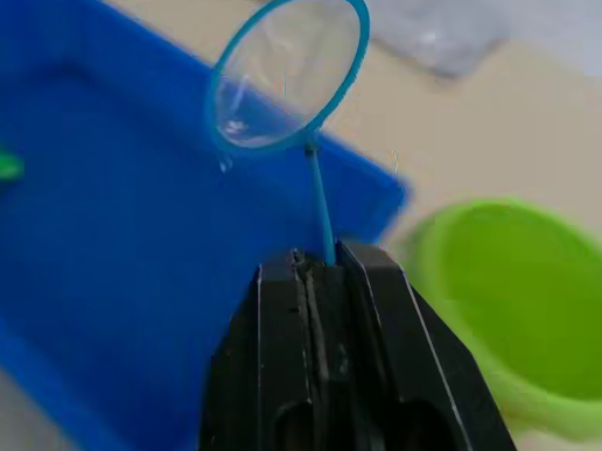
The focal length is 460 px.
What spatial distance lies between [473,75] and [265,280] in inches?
21.70

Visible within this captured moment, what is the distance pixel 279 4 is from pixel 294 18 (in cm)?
1.2

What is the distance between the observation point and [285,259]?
0.266 feet

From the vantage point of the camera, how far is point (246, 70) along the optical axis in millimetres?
189

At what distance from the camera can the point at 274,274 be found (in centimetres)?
7.5

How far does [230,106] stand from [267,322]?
142mm

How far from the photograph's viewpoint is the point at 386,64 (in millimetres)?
510

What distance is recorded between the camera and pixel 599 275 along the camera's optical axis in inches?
9.13

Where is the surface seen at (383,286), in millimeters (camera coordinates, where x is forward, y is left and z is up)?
(70, -12, -9)

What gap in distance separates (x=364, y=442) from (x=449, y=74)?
527 mm

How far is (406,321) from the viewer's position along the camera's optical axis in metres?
0.064

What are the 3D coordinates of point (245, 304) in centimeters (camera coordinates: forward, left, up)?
(7.0, 0.9, -1.2)

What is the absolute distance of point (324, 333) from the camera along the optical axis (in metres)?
0.068

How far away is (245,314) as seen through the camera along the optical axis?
0.068 m

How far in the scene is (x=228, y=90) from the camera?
19.2 cm

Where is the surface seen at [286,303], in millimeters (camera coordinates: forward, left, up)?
(67, 2, -12)
